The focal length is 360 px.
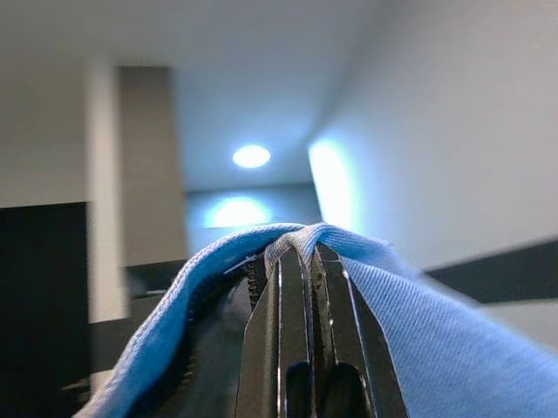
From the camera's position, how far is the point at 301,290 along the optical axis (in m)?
0.080

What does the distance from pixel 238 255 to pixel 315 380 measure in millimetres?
56

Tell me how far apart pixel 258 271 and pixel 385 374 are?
5.9 centimetres

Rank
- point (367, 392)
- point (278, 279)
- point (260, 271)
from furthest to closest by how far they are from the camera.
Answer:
point (260, 271) > point (278, 279) > point (367, 392)

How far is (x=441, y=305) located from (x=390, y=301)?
0.045 feet

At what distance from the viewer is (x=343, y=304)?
7.5 cm

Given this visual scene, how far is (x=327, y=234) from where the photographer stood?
11.1cm

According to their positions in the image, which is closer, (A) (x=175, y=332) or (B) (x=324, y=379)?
(B) (x=324, y=379)

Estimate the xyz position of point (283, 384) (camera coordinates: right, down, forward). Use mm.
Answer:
(0, 30, 60)

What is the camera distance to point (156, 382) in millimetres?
94

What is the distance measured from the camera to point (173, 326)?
98mm

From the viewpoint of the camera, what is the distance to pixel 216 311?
113 mm

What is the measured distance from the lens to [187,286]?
0.105 metres

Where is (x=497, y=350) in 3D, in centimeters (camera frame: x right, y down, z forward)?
(5.6, 3.7, 9.2)

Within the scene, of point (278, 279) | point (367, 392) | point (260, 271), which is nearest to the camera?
point (367, 392)

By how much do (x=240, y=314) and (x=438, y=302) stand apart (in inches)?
2.33

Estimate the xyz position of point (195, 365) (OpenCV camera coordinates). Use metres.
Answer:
(-0.025, 0.046, 0.102)

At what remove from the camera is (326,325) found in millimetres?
71

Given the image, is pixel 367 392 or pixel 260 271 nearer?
pixel 367 392

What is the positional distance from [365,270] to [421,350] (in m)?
0.026

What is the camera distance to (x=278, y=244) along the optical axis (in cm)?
11.3

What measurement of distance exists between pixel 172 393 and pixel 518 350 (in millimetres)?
93
